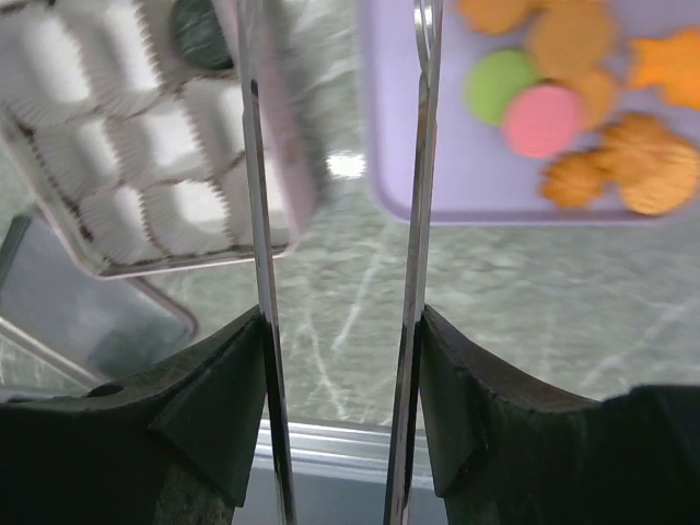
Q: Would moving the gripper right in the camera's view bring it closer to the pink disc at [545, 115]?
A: Yes.
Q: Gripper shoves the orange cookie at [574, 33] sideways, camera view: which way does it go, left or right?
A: Right.
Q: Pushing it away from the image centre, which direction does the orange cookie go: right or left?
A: Right.
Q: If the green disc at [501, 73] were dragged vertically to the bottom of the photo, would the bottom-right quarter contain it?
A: Yes.
